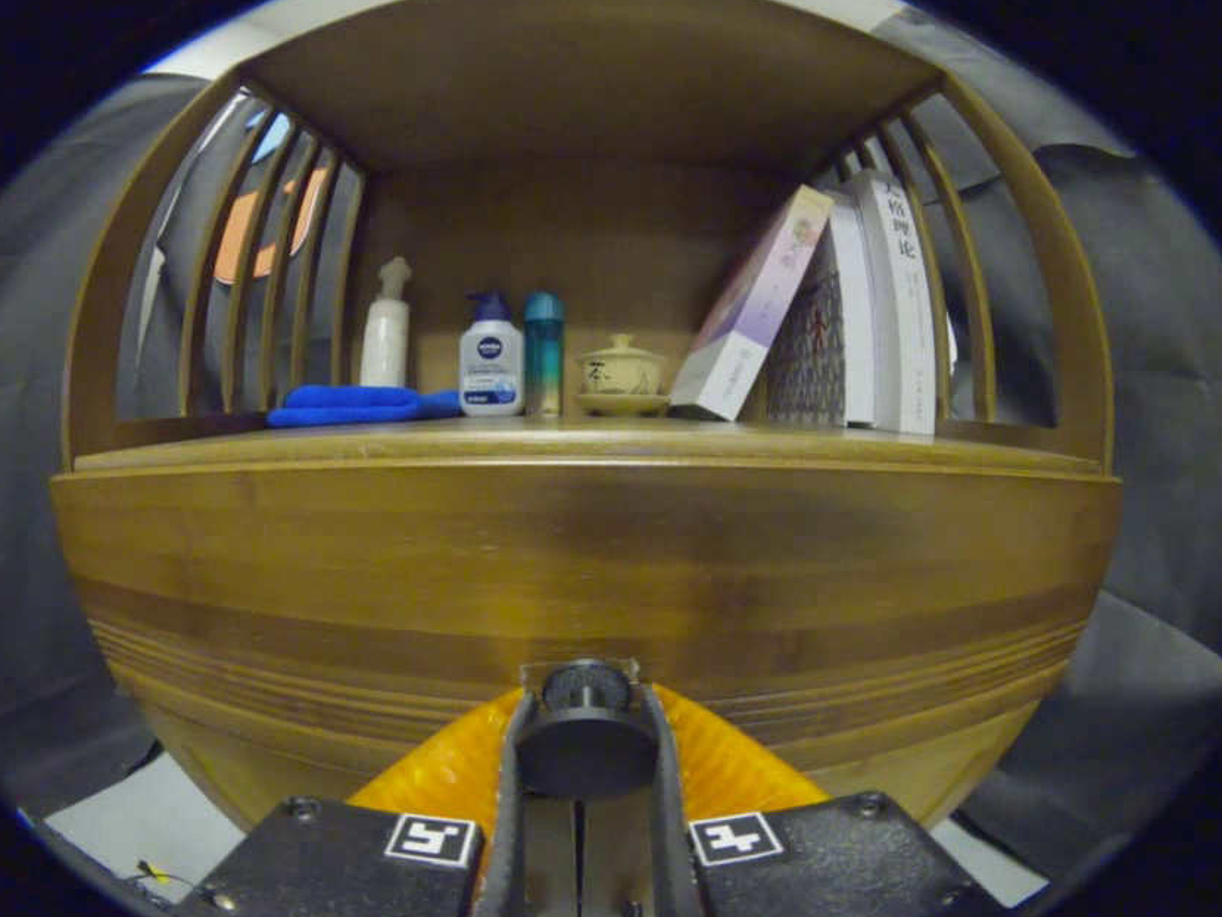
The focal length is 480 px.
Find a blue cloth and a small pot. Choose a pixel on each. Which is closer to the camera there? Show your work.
Blue cloth: pixel (421, 406), depth ~ 32.5 cm
Small pot: pixel (617, 370), depth ~ 37.5 cm
Depths: 32.5 < 37.5
Answer: blue cloth
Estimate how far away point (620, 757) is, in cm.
9.9
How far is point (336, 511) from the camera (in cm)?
12.8
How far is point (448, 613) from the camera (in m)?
0.136
